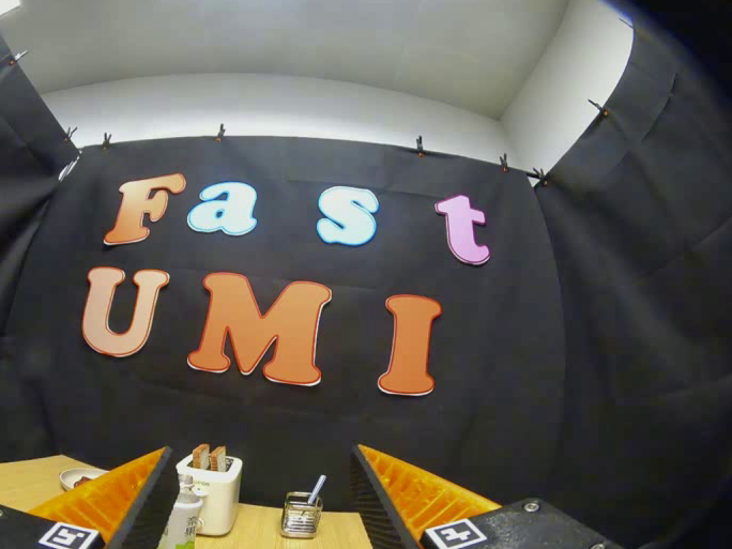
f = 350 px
Q: What's the depth of the shallow dish located at (75,474) in this frame?
A: It's about 19.3 inches away.
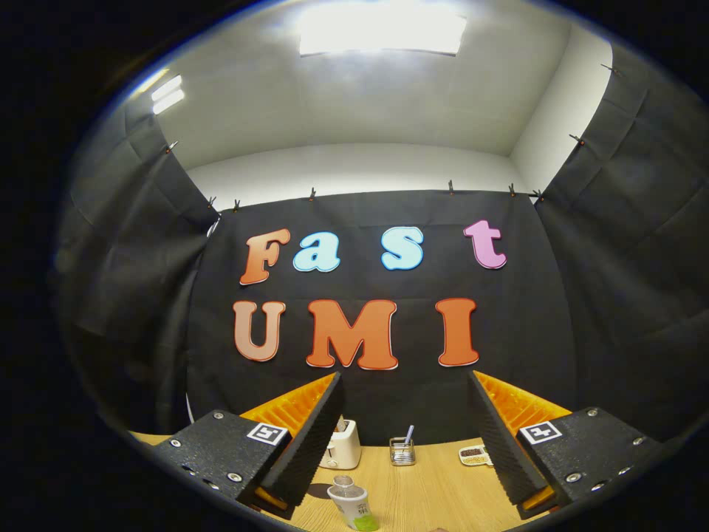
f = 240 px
Q: What's the depth of the white toaster located at (343,445) in this frame?
A: It's about 19.4 inches away.
